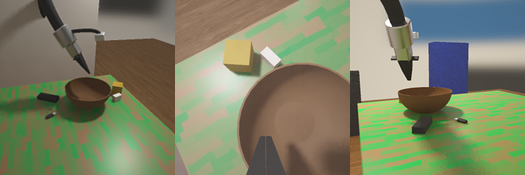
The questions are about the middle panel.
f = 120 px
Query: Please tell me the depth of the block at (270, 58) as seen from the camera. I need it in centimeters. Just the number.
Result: 24.6
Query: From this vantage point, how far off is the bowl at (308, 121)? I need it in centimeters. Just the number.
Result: 24.5
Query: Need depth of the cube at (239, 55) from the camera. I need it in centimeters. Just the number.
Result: 22.5
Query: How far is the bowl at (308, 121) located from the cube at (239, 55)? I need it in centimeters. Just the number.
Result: 18.4
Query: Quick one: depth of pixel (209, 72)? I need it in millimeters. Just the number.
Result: 272
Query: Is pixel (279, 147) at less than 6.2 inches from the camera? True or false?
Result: false
